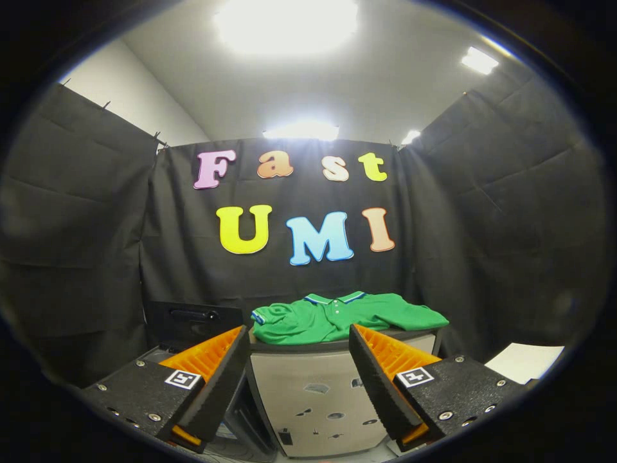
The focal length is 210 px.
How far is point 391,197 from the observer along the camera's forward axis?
1216 millimetres

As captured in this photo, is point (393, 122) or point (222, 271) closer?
point (222, 271)

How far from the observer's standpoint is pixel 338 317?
1.370 feet

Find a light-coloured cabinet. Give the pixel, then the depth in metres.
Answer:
(317, 391), 0.272 metres

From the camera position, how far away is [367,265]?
1.094 meters

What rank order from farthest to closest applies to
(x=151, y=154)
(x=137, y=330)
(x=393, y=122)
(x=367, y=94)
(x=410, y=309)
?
(x=393, y=122) > (x=367, y=94) > (x=151, y=154) > (x=137, y=330) > (x=410, y=309)

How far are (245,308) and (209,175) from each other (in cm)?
93.4

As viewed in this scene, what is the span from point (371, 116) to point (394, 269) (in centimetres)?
235.9

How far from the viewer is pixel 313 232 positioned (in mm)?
1153

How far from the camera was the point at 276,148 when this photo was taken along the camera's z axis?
1336 millimetres

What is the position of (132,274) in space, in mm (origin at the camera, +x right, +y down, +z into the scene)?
(-902, 242, 774)

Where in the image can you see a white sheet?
(525, 361)

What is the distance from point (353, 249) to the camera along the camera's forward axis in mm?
1123

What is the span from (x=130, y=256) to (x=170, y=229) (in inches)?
11.74

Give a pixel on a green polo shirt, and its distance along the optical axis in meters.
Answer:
(336,317), 0.418 meters

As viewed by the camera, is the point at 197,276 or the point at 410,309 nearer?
the point at 410,309

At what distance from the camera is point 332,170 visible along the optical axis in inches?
51.02

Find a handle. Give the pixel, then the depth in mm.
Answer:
(188, 315), 518 mm

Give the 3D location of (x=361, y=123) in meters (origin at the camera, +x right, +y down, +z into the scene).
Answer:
(0.730, -1.698, 2.475)

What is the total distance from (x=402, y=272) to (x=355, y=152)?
0.966 m

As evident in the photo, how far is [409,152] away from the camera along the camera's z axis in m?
1.226
